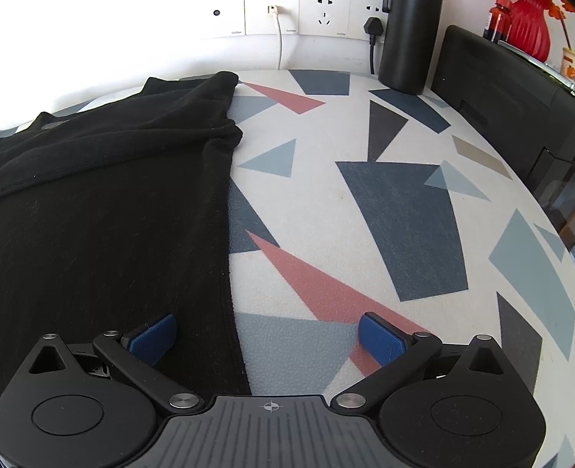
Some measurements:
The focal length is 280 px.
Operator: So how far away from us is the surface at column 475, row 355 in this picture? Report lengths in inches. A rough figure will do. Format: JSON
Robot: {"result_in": 3}
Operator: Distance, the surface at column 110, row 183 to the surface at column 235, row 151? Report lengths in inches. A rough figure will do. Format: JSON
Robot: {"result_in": 5}
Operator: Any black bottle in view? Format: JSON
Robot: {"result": true}
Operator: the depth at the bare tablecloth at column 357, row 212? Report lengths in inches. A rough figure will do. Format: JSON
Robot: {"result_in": 8}
